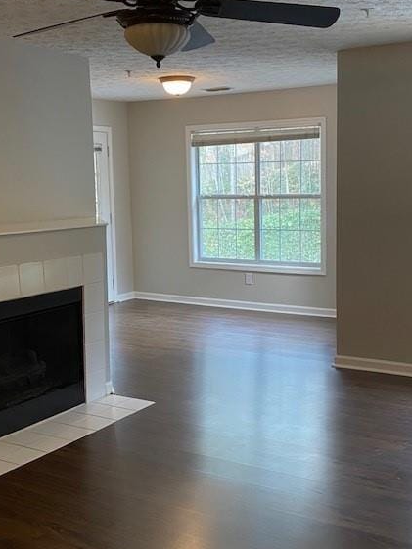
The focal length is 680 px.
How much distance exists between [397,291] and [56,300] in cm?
246

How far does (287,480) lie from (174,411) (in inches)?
47.1

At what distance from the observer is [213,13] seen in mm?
2368

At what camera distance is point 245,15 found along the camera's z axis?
2.41 m

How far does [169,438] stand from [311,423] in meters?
0.87

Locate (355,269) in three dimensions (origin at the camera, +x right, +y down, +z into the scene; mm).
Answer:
(1135, -37, 5153)

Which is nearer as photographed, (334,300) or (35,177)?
(35,177)

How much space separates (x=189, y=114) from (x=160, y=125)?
418 millimetres

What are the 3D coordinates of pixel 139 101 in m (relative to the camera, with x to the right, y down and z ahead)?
(-0.79, -2.06, 8.10)

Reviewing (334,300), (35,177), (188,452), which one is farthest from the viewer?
(334,300)

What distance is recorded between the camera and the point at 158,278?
27.6 ft

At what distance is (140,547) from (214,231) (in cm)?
548

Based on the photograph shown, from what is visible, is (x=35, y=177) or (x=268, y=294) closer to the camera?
(x=35, y=177)

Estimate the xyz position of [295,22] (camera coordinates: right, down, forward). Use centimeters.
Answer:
(33, -93, 250)

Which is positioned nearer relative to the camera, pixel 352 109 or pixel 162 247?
pixel 352 109

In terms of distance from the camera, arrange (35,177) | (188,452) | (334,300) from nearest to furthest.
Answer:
(188,452) < (35,177) < (334,300)

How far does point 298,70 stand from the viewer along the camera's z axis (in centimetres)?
587

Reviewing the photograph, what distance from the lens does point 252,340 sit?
625cm

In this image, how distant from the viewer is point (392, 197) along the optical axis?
4.96 m

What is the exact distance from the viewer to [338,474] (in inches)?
133

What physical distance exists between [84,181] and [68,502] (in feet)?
7.72

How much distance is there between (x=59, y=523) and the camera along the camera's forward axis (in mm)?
2972

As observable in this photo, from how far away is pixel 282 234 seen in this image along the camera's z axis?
7433 millimetres
